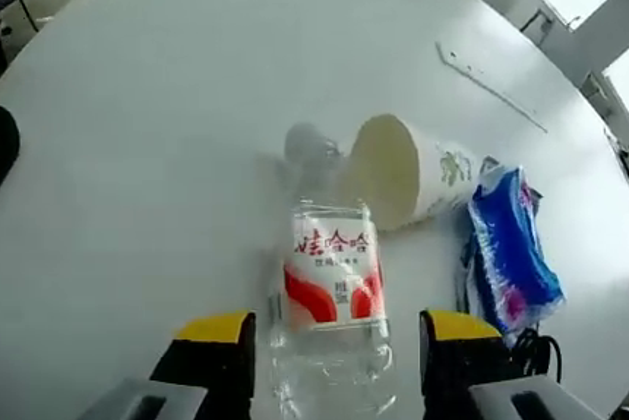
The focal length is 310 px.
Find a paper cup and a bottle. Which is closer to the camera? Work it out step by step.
Paper cup: pixel (411, 174), depth ≈ 17.4 cm
Bottle: pixel (331, 335), depth ≈ 11.6 cm
Compare the depths: 11.6 < 17.4
Closer: bottle
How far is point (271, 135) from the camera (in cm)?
21.2
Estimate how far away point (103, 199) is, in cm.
13.9
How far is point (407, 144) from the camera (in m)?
0.177
